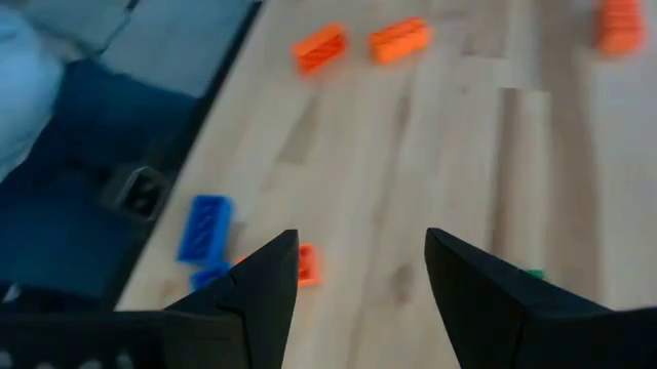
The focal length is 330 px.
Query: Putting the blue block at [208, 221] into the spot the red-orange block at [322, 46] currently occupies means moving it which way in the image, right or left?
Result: right
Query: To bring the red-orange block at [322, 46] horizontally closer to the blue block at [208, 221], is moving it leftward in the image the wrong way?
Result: no
